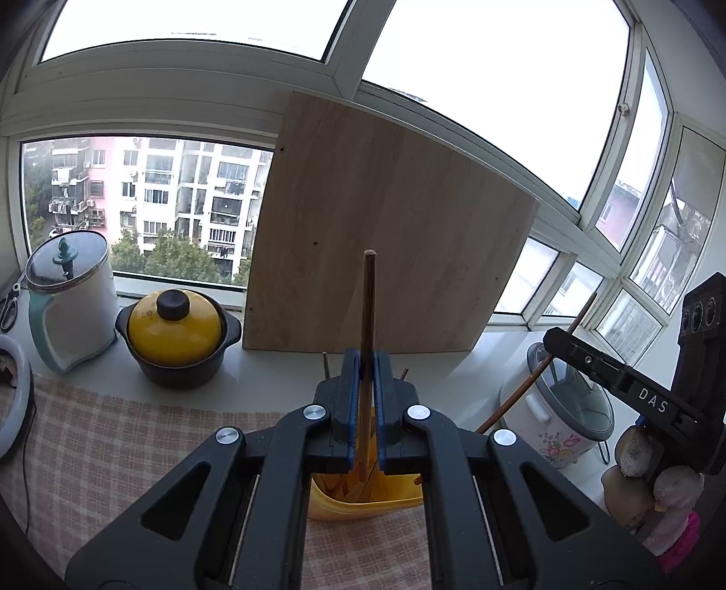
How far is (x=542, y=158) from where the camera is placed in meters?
0.584

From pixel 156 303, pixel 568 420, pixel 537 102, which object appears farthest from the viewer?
pixel 537 102

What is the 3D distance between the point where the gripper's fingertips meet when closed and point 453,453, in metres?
0.075

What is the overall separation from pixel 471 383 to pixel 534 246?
49.5 cm

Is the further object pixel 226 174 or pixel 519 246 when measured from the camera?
pixel 519 246

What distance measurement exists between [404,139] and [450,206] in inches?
5.73

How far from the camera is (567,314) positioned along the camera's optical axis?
117.7 cm

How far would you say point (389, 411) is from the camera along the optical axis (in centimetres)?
7.9

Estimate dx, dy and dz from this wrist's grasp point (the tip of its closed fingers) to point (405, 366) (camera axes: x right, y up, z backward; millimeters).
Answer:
(86, -130, -427)

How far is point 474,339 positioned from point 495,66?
0.660 meters

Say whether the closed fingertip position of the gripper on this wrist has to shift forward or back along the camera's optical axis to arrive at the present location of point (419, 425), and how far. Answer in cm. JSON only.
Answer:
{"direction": "back", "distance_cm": 5.8}

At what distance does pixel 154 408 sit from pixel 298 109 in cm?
45.1

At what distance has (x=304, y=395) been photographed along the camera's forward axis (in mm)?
415

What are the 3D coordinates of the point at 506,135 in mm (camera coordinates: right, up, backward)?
(331, 352, -520)

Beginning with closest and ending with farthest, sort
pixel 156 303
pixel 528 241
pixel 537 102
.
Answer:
1. pixel 156 303
2. pixel 537 102
3. pixel 528 241

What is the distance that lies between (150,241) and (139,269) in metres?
0.072

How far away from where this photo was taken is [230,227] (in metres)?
0.469

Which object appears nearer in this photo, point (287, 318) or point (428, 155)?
point (428, 155)

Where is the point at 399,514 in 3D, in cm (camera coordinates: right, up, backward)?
(4.9, -30.7, -28.3)

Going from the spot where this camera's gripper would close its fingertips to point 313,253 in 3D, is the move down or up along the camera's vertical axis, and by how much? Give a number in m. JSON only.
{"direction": "up", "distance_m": 0.085}

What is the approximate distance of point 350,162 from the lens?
364 mm

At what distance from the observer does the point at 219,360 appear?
356 millimetres

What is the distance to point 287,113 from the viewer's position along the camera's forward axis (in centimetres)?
30.2

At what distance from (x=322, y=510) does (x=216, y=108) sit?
19.38 inches

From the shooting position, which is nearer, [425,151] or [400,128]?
[400,128]

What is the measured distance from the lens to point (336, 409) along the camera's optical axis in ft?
0.263

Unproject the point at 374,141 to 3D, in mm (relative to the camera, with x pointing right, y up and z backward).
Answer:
(14, 205, -358)
